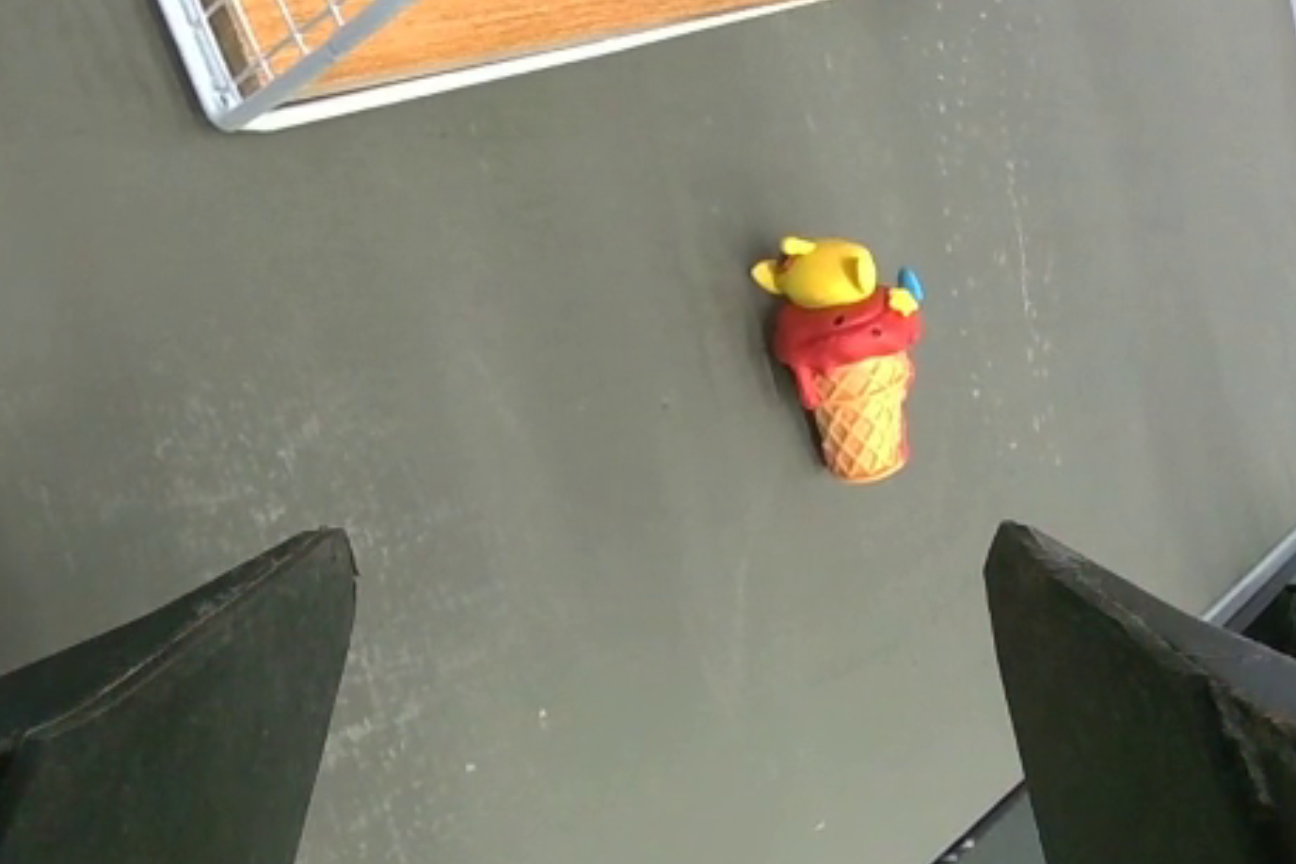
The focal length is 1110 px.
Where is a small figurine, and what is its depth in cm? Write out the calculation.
Pixel: (848, 328)
Endpoints: (837, 241), (837, 475)
Apparent span = 475 - 241 = 234 px
Actual span: about 6.7 cm
Distance from the camera = focal length * actual span / apparent span = 1110 * 6.7 / 234 = 31.8 cm
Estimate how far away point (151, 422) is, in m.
0.197
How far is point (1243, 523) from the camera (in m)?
0.547
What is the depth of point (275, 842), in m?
0.121
